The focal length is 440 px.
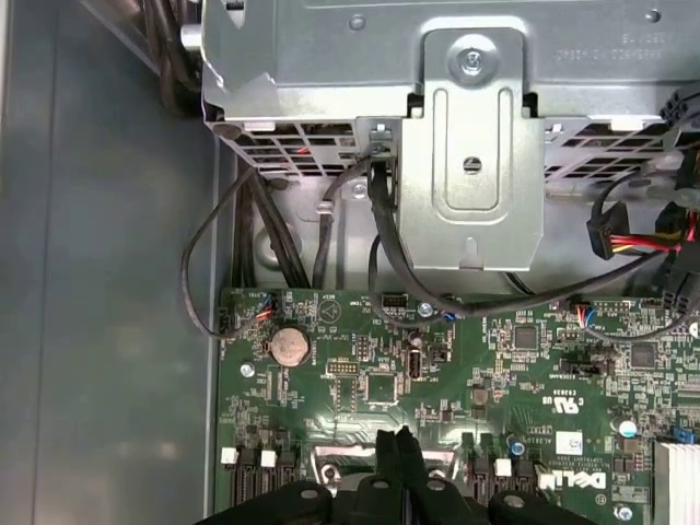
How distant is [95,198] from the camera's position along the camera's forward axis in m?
0.138

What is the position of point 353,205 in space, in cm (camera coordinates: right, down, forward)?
(0.3, -3.7, 24.8)

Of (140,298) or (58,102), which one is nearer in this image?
(58,102)

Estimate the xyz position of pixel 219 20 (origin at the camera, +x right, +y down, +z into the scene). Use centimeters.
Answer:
(-3.1, -6.1, 10.4)

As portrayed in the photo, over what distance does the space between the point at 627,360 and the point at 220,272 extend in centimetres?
22.0

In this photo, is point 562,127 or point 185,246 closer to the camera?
point 562,127

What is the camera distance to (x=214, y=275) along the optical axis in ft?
0.767

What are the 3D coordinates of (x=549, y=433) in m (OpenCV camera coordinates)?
(0.105, 0.085, 0.223)

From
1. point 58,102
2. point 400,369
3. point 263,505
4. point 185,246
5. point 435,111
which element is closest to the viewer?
point 263,505

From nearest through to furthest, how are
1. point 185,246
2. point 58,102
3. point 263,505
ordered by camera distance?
point 263,505, point 58,102, point 185,246

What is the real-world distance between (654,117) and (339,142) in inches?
4.53

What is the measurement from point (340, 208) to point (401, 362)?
92mm

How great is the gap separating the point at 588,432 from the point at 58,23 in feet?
0.906

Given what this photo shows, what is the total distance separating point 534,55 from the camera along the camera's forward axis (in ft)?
0.485

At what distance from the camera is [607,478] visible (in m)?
0.220

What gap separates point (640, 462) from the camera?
0.218 meters

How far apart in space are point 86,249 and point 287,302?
115 mm

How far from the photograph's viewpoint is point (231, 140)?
183mm

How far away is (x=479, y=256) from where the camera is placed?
0.148 m

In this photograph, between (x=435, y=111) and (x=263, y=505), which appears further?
(x=435, y=111)

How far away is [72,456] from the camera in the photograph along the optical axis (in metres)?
0.128

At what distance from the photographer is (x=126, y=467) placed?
0.157 m

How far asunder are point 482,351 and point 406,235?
10.7 centimetres
